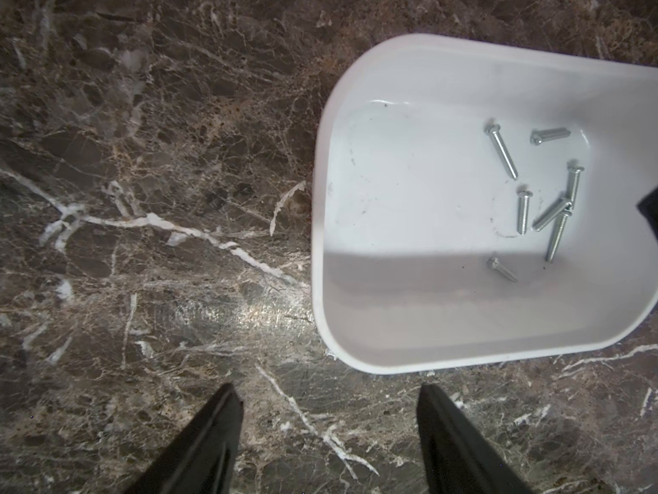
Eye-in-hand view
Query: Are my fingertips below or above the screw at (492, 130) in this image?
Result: Below.
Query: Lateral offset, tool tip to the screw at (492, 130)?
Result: 0.11m to the right.
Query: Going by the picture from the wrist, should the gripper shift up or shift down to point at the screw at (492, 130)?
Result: Up.
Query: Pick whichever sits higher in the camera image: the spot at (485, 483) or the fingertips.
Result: The fingertips.
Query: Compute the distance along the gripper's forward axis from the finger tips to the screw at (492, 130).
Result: About 0.15m.
